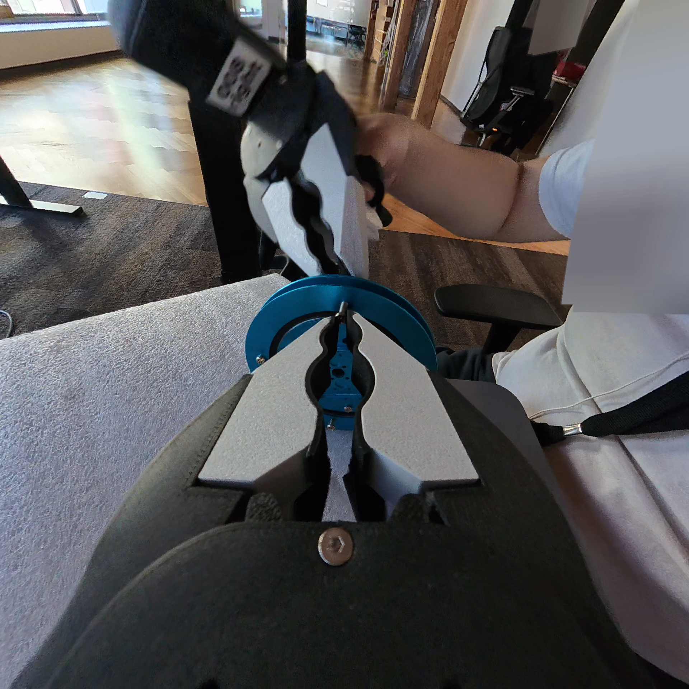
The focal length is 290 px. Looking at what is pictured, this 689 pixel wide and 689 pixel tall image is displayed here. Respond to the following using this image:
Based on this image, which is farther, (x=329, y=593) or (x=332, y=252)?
(x=332, y=252)

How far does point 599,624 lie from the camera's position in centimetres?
4.5

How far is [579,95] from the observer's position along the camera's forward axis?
2732mm

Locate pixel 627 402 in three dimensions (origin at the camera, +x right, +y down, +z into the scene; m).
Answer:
(0.215, 0.044, 0.220)

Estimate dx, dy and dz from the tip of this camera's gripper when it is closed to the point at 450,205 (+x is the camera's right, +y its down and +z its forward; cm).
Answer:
(11.7, -13.9, 16.4)

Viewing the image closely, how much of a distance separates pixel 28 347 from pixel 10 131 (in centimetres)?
333.6

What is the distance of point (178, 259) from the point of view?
4.740 feet

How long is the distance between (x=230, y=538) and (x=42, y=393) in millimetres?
253

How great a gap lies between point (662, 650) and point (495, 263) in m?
1.978

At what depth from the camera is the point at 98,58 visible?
13.351 feet

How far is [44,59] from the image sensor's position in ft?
10.813

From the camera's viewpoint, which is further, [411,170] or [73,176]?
[73,176]

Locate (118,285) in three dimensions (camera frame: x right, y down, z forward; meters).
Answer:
(-0.990, -0.259, 1.269)

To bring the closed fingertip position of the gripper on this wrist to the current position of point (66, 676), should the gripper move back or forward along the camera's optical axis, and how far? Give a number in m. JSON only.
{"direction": "back", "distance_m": 0.115}

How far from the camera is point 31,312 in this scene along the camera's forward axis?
3.640 ft

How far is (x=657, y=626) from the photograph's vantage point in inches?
8.02

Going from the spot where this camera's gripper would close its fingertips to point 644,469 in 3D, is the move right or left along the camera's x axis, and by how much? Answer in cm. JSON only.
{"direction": "right", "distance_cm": 21.5}

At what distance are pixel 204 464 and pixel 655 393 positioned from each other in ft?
0.899

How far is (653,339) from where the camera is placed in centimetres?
21.4

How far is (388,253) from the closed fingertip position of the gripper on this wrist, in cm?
171.4

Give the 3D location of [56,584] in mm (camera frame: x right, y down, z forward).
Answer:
(-146, 122, 147)

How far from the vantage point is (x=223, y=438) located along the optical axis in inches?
2.91

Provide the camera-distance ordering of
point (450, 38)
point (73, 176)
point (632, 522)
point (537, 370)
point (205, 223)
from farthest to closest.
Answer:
point (450, 38) > point (73, 176) > point (205, 223) > point (537, 370) > point (632, 522)

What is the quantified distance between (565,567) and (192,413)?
224 millimetres

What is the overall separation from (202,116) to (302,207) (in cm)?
38.9

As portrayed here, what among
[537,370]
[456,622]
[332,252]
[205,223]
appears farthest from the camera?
[205,223]

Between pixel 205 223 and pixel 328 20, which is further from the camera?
pixel 328 20
